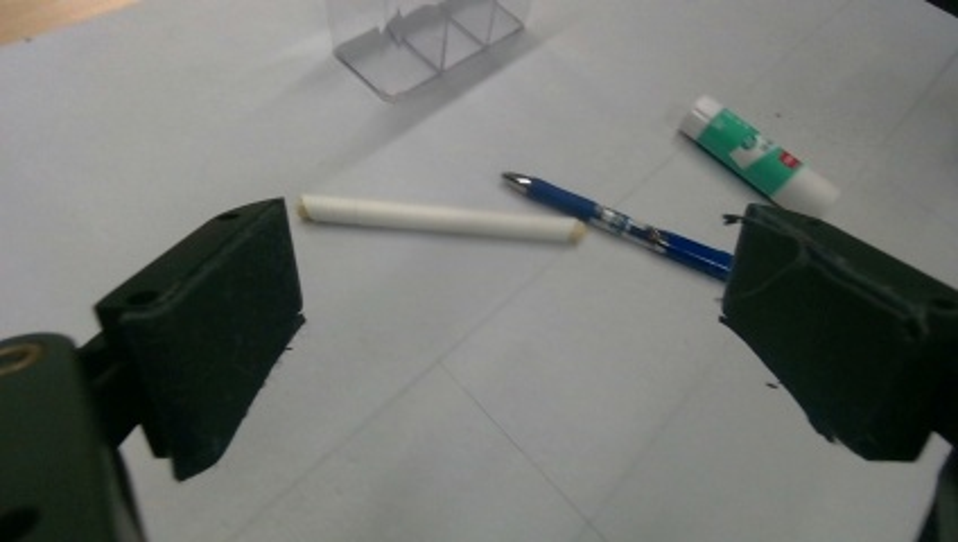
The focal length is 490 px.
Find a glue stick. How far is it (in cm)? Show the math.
Location: (769, 168)
Endpoints: (689, 110), (825, 208)
Span in pixels = √((825 − 689)² + (208 − 110)²) = 168 px
True span ≈ 9.5 cm
Depth = focal length × true span ÷ span in pixels = 490 × 9.5 ÷ 168 = 27.7 cm
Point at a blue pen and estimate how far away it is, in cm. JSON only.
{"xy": [690, 254], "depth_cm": 26.2}
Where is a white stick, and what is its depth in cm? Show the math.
Location: (324, 208)
Endpoints: (299, 207), (585, 231)
Span in pixels = √((585 − 299)² + (231 − 207)²) = 287 px
True span ≈ 14.5 cm
Depth = focal length × true span ÷ span in pixels = 490 × 14.5 ÷ 287 = 24.8 cm
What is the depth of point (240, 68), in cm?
29.2
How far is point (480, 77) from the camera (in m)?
0.315
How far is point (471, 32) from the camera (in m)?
0.304
